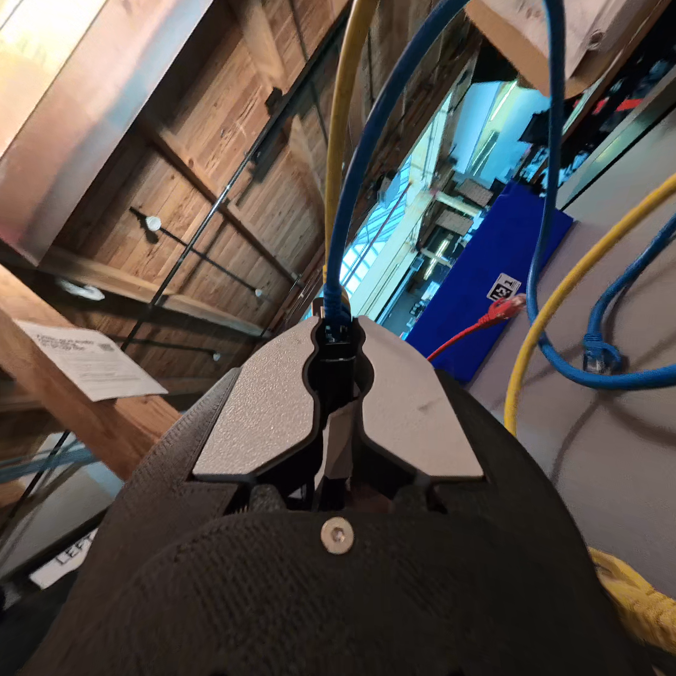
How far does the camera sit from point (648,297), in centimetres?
16.3
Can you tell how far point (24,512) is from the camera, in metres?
2.911
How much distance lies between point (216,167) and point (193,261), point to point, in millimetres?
1080
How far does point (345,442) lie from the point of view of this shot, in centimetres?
15.4
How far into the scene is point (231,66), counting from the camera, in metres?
2.572
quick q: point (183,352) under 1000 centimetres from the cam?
yes
